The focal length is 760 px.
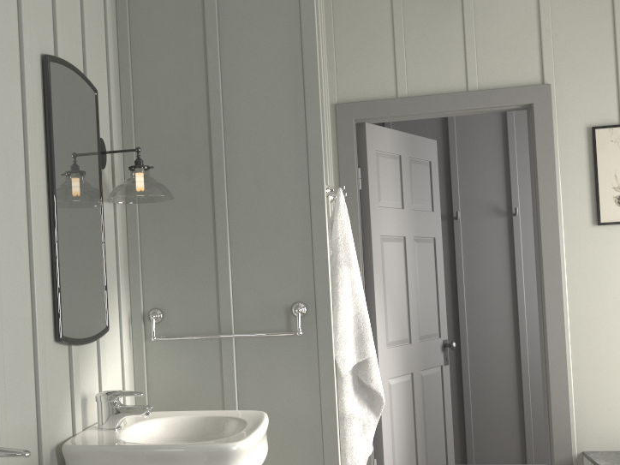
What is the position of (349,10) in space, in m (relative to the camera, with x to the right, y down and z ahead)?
(0.19, -1.10, 3.88)

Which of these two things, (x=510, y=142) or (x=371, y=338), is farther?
(x=510, y=142)

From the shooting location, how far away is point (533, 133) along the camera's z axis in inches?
149

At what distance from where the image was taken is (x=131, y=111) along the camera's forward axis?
2.86m

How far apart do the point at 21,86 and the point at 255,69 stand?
1051 mm

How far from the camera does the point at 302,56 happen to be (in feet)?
9.31

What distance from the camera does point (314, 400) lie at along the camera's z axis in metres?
2.76

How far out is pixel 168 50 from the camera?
9.45 ft

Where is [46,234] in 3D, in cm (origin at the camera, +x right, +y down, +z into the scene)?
(-75, 0, 209)

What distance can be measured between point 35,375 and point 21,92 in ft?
2.52

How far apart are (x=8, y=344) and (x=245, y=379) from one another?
1.14 m

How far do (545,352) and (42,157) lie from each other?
102 inches

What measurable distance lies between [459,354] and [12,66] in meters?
3.75

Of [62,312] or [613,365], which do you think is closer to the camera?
[62,312]

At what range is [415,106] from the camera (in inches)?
150

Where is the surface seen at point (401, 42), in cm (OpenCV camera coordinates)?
(44, -93, 385)

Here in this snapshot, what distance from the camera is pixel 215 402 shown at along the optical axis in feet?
9.14

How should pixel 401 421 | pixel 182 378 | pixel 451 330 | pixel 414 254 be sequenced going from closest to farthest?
pixel 182 378 < pixel 401 421 < pixel 414 254 < pixel 451 330

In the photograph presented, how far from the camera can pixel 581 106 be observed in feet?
12.4

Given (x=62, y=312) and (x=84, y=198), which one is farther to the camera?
(x=84, y=198)

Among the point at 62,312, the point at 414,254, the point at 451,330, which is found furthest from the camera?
the point at 451,330

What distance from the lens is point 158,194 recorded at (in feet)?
8.23

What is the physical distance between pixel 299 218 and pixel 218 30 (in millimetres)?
775
